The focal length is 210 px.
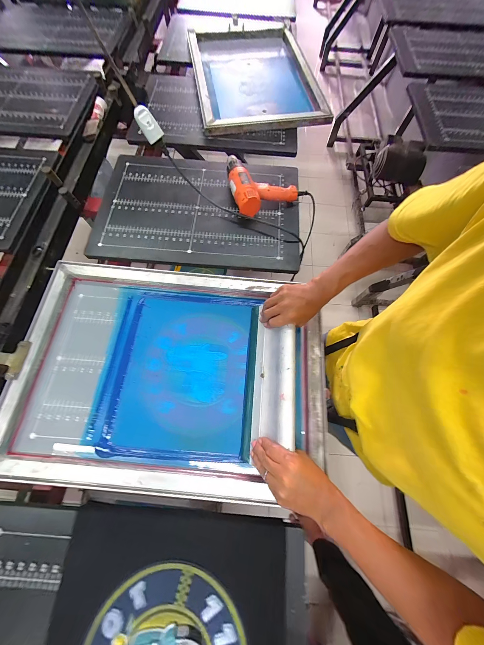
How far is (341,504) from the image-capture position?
31.7cm

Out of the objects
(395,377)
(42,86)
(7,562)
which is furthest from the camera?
(42,86)

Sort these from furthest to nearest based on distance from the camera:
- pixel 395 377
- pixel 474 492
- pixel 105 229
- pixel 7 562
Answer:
pixel 105 229, pixel 7 562, pixel 395 377, pixel 474 492

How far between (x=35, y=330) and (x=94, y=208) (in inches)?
16.75

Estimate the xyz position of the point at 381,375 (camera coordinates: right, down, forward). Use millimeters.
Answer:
(192, 73, 290)

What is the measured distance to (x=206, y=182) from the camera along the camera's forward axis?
690mm

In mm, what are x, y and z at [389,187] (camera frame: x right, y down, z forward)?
(1078, -989, 1543)

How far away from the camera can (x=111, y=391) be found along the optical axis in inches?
18.22

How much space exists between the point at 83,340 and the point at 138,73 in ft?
3.823

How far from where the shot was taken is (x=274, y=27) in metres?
0.992

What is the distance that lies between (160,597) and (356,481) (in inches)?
51.29

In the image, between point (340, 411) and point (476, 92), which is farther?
point (476, 92)

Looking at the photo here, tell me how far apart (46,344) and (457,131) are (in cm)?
151.2

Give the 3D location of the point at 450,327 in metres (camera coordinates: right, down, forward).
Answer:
(0.195, 0.005, 0.197)

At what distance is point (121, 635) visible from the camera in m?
0.346

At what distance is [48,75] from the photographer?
907 mm

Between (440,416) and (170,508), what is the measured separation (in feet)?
1.538

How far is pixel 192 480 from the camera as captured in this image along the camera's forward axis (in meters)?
0.400

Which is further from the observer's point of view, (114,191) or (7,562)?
(114,191)

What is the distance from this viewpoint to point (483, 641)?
0.207 m

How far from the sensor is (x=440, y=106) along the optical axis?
869mm

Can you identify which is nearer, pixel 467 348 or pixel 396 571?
pixel 467 348

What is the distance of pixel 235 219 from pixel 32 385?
65.1 cm
